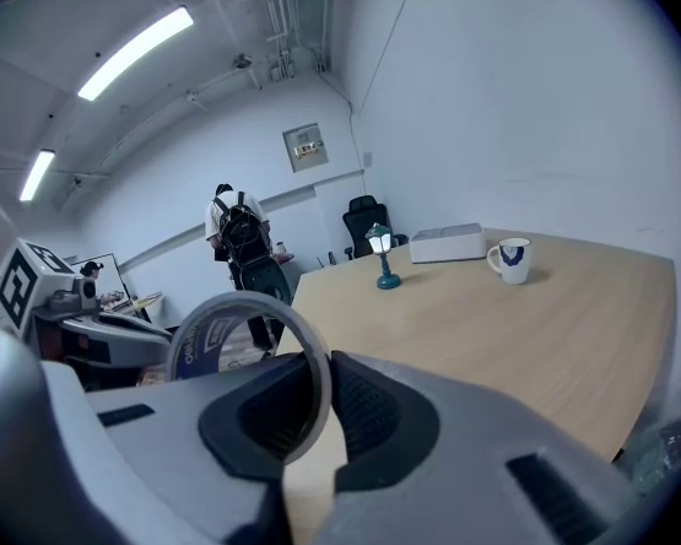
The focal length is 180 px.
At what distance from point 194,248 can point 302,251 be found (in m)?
1.587

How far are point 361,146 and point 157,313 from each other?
4.147m

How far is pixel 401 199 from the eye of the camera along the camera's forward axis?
1640 mm

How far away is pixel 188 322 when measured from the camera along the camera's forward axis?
92 mm

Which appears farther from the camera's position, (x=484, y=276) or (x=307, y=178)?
(x=307, y=178)

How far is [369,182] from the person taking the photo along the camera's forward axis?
211.4 centimetres

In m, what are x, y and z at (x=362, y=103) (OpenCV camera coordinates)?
(0.279, -1.781, 1.529)

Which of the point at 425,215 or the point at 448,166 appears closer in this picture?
the point at 448,166

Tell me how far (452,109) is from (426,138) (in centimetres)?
30.2

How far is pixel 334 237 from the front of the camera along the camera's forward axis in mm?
2320

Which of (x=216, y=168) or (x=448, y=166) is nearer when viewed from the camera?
(x=448, y=166)

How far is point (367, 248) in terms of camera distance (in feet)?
6.977

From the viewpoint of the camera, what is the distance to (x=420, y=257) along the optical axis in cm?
65.0

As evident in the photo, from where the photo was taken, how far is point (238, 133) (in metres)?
1.785

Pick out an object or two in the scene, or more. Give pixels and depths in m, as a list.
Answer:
- roll [250,301]: 0.100 m

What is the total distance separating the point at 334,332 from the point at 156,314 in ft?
12.335

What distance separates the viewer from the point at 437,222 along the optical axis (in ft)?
4.082

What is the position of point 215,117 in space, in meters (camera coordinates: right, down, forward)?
(-1.640, -2.083, 1.659)
